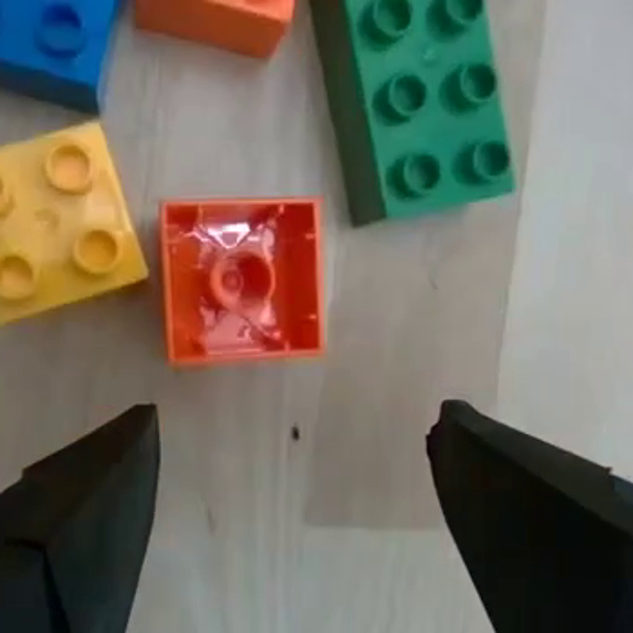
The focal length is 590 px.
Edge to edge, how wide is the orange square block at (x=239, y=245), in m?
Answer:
I'd estimate 0.031m.
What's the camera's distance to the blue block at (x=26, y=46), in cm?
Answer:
The depth is 10.9cm.
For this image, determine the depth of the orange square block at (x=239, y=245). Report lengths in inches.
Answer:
The depth is 4.6in.
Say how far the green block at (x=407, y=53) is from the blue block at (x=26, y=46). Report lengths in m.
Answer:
My estimate is 0.077m.
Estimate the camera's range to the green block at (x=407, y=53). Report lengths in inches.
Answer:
The green block at (x=407, y=53) sits about 4.8in away.
